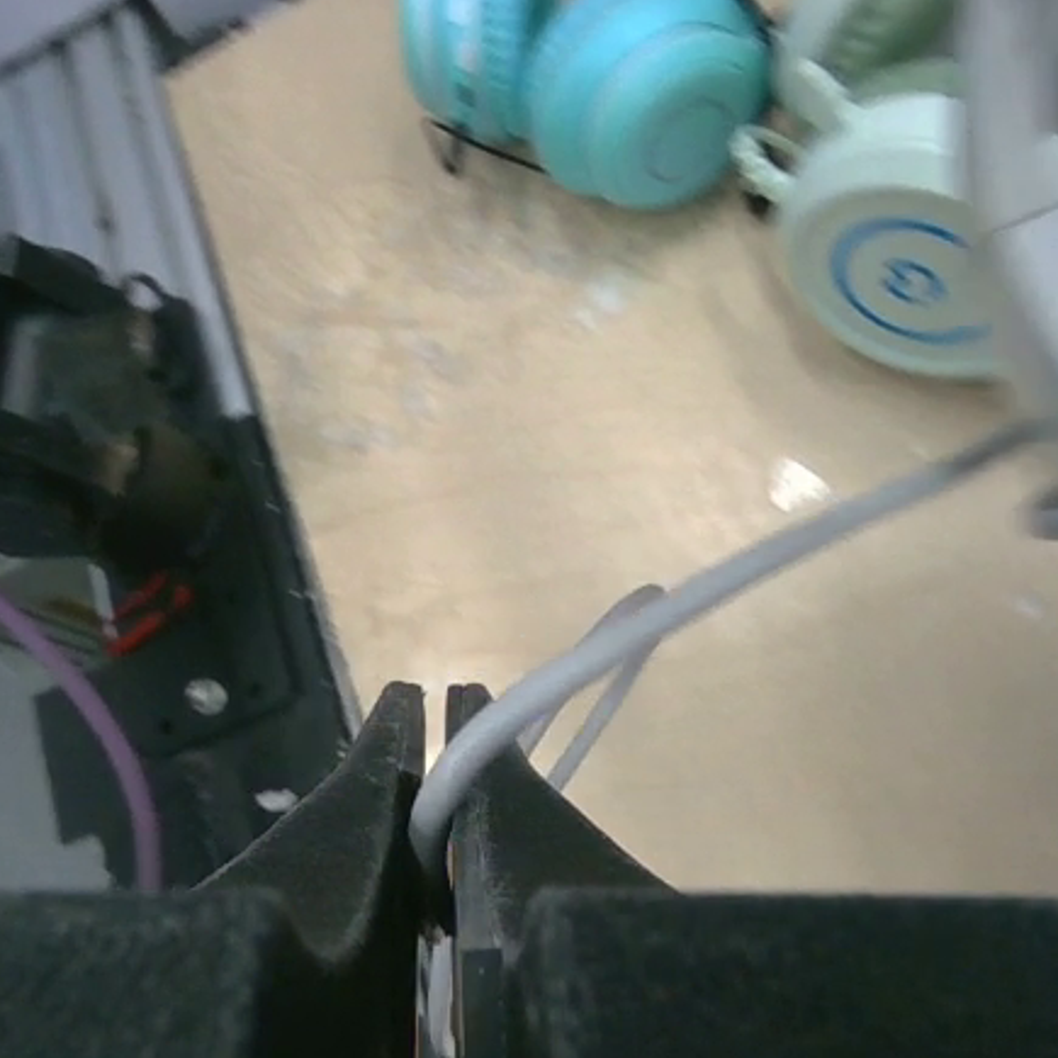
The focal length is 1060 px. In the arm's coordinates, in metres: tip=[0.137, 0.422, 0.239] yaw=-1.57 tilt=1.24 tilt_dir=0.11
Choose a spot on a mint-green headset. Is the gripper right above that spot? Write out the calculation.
Mint-green headset: pixel (623, 81)
Going straight down, the gripper lands at: (667, 848)
Gap right in the image ≈ 0.015 m (measured in the arm's xy plane; from this camera angle, the point appears left of the landing spot)
Gap up in the image ≈ 0.246 m
Image right, in the arm's axes = (cos(yaw), sin(yaw)) = (cos(-1.57), sin(-1.57)) = (0.001, -1.000)
Image up, in the arm's axes = (-sin(yaw), cos(yaw)) = (1.000, 0.001)
Move = gap right × image right + gap up × image up = 0.015 × (0.001, -1.000) + 0.246 × (1.000, 0.001) = (0.246, -0.015) m
New position = tip + move = (0.137, 0.422) + (0.246, -0.015) = (0.383, 0.407) m
Distance to move = √(0.246² + (-0.015)²) = 0.246 m
Lined up (within 0.02 m)? 0.246 ≥ 0.02, so no
